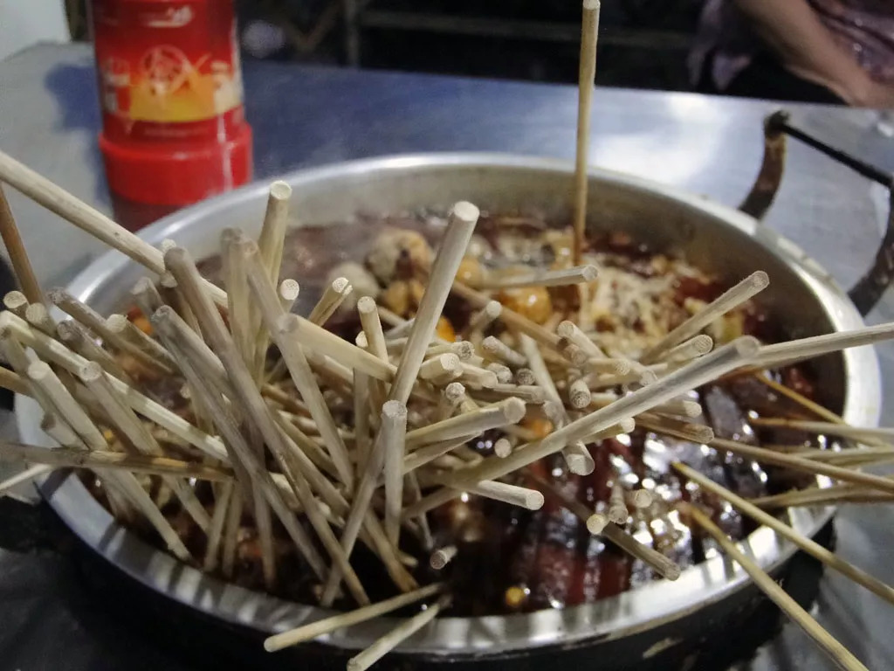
the bowl rim located at [454, 628] camera depth: 0.486m
the bowl rim located at [454, 628] estimated length: 0.338m
